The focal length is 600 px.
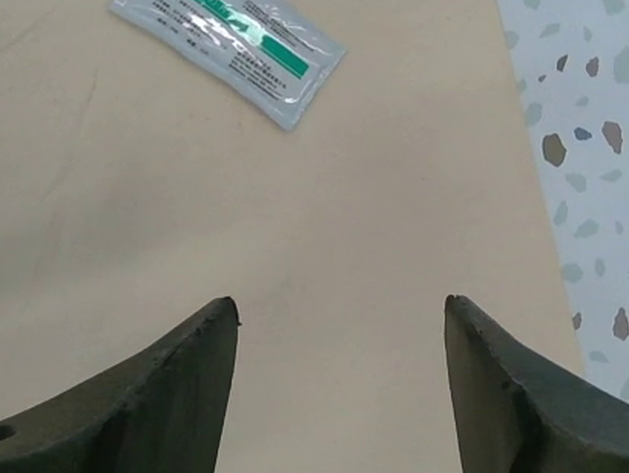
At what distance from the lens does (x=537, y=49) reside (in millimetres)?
308

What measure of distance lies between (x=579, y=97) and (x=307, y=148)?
158 mm

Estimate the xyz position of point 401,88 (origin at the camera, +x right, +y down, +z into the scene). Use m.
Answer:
(0.043, -0.074, 0.292)

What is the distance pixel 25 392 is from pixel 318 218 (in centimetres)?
15.2

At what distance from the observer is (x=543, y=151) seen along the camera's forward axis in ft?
1.048

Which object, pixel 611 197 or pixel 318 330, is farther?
pixel 611 197

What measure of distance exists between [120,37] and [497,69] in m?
0.183

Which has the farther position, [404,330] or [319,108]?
[404,330]

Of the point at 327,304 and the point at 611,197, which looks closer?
the point at 327,304

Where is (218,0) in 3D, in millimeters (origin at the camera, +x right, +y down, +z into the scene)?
(-42, -105, 265)

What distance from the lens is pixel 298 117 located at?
0.931 ft

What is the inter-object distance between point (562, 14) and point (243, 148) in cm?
18.7

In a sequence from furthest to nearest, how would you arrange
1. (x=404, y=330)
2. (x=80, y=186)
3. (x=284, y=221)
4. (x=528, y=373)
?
(x=404, y=330)
(x=284, y=221)
(x=80, y=186)
(x=528, y=373)

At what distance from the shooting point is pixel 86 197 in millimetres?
271

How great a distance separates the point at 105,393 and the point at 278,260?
20.3 centimetres

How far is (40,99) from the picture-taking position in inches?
10.25

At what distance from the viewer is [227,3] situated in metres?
0.266

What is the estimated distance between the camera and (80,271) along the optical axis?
276 millimetres

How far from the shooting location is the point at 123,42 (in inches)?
10.34

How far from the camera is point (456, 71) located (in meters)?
0.296

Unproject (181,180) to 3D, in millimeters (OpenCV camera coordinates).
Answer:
(-60, -26, 278)

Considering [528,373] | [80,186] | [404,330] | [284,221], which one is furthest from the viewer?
[404,330]

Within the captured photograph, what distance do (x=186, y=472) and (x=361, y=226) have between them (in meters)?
0.203
